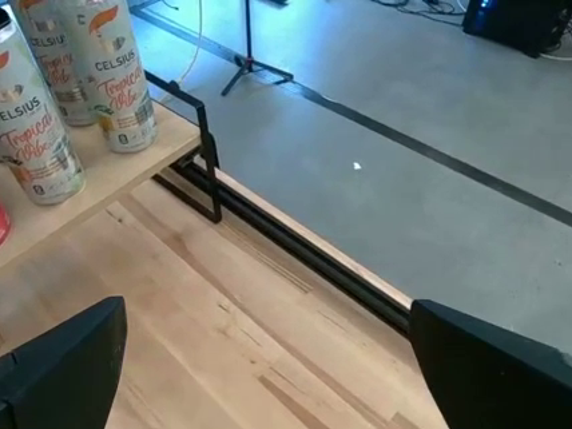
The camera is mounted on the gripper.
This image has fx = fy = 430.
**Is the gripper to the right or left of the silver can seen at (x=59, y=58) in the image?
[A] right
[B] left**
A

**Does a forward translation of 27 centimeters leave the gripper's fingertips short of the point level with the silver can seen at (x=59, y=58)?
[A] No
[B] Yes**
B

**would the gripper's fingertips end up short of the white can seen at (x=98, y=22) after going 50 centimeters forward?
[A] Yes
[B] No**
B

